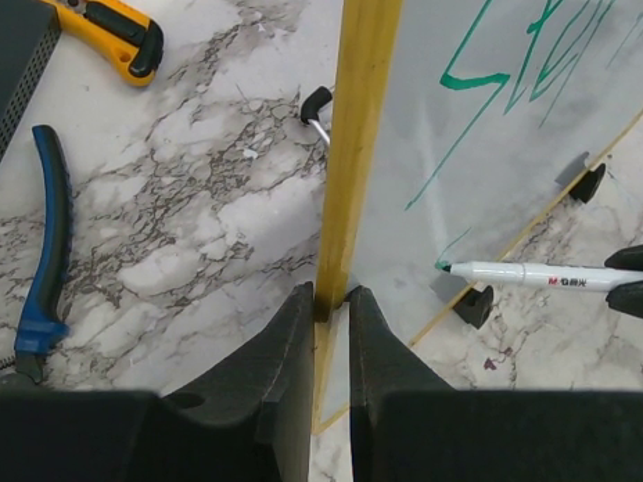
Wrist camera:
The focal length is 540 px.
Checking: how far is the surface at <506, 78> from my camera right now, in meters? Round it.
0.12 meters
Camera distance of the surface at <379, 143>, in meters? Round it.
0.10 meters
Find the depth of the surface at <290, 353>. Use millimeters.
97 millimeters
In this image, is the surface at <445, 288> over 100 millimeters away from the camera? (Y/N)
Y
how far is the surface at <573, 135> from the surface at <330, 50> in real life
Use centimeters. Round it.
18 centimeters
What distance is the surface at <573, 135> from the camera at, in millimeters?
234 millimeters
